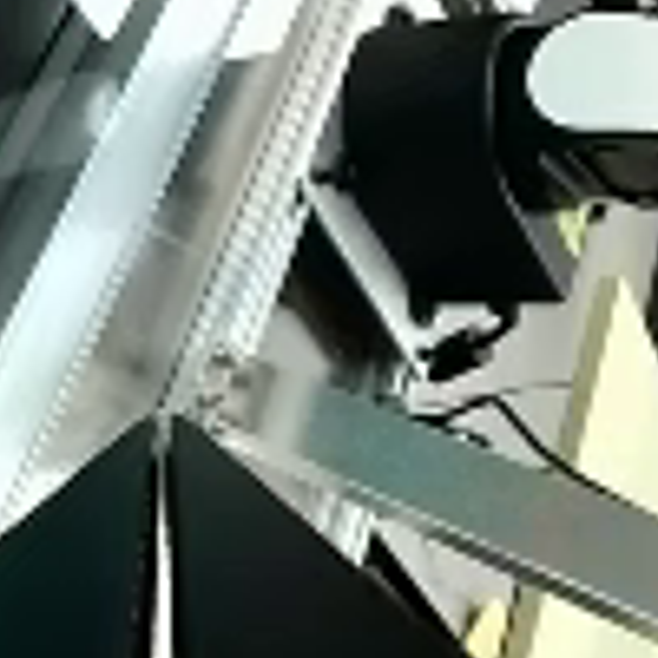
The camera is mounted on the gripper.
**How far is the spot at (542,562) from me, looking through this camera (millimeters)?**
513mm

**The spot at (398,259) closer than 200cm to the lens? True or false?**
True

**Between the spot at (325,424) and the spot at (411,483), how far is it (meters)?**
0.048m

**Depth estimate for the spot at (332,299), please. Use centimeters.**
73.7cm

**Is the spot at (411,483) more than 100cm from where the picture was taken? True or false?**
False

